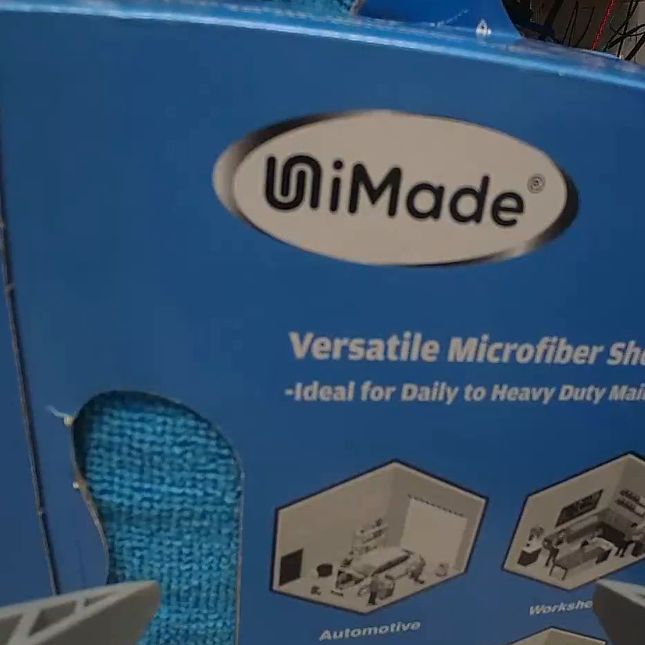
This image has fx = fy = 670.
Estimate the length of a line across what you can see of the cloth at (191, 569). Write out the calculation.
Real span: about 2.7 cm
Edge pixels: (106, 581), (239, 563)
Apparent span = sqrt((239 - 106)^2 + (581 - 563)^2) = 134 px
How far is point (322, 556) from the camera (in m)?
0.144
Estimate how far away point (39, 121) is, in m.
0.089
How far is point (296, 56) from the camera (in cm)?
9.2
